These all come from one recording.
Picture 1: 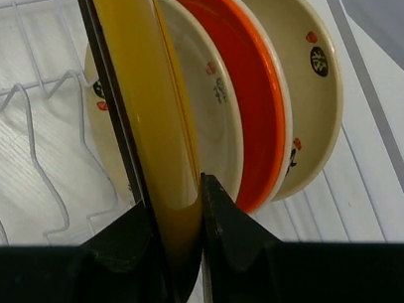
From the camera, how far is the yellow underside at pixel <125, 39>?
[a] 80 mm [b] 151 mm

a

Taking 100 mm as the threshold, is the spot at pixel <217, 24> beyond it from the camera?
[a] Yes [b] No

a

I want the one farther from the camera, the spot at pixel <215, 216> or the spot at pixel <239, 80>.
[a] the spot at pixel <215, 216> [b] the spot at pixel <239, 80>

b

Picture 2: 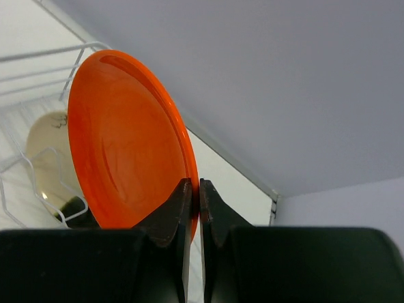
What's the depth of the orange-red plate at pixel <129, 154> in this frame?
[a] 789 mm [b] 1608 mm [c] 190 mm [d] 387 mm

c

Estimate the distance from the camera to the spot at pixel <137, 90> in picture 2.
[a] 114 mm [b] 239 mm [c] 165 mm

c

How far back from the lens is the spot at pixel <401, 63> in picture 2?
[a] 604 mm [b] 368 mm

b

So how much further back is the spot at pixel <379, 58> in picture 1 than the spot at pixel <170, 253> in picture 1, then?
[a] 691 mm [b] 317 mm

b

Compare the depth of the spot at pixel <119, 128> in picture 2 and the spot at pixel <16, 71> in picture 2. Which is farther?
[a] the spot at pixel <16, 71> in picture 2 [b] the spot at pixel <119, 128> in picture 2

a

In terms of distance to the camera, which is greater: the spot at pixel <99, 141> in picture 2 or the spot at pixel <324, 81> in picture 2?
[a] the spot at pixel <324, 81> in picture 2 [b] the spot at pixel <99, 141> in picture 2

a

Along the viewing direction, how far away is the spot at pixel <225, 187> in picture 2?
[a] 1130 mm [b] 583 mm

b

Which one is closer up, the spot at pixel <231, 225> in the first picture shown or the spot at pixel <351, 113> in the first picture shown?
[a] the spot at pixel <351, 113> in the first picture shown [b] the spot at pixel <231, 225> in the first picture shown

b

